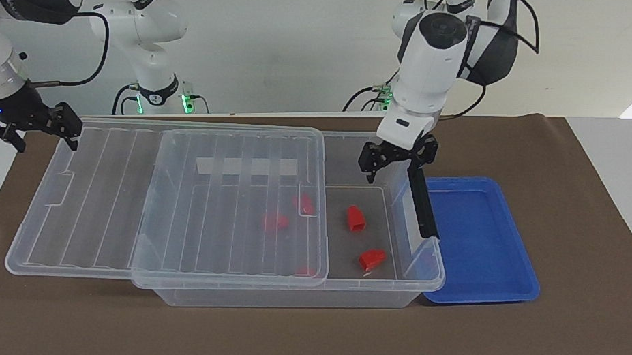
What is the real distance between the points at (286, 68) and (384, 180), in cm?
95.5
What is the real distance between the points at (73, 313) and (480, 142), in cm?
112.6
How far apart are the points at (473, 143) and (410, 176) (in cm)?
42.2
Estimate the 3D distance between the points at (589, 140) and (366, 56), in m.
0.935
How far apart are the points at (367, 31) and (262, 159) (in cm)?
108.9
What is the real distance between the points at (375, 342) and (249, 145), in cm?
50.1
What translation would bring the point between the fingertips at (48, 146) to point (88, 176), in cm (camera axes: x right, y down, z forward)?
1.6, 4.7, 11.9
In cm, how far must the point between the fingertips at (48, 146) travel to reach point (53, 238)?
17.3
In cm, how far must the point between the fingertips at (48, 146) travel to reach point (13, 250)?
19.8
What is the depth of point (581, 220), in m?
1.051
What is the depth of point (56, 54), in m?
1.746
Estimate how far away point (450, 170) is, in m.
1.133
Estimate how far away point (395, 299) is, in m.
0.921
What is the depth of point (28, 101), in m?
0.627
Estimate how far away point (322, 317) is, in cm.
89.7
